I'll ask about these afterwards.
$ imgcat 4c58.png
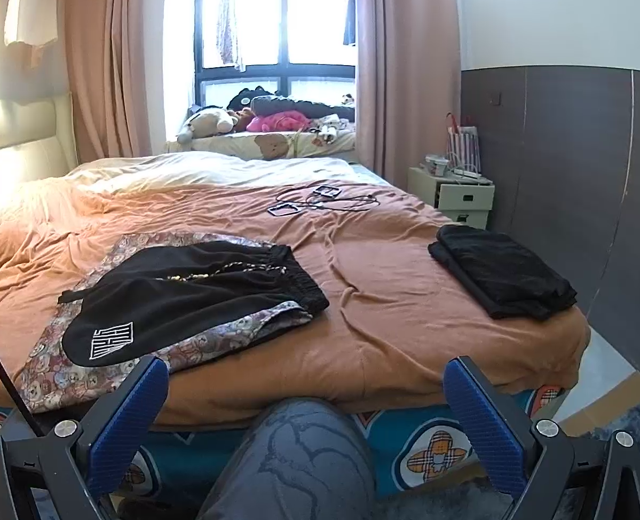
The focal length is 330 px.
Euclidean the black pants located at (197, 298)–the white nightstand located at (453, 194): 1.59 m.
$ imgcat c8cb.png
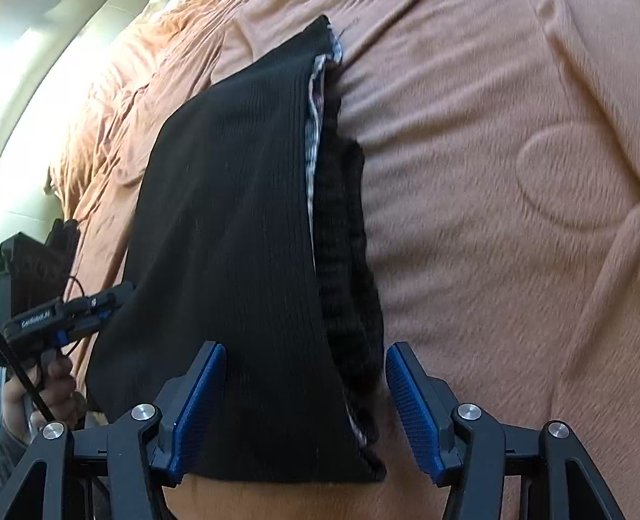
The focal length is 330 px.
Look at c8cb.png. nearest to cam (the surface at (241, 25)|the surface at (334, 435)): The surface at (334, 435).
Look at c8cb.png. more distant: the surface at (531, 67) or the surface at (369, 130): The surface at (369, 130).
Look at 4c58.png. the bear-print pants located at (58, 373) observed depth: 0.32 m.
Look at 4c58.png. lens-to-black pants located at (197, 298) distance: 0.48 m.
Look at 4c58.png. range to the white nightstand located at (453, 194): 1.72 m.
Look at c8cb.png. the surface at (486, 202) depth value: 0.13 m.
